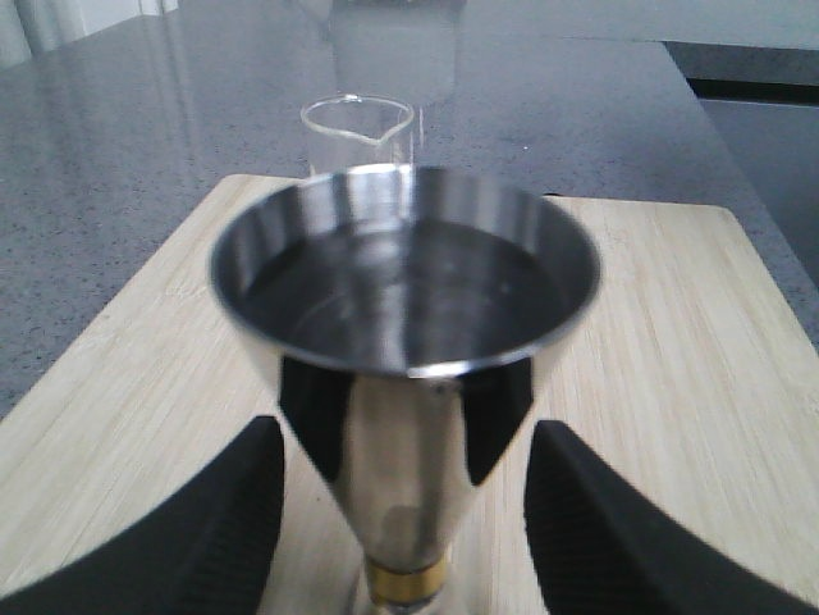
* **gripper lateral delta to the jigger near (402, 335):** Left by 0.001 m
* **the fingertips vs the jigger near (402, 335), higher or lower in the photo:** Lower
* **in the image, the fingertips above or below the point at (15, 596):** Above
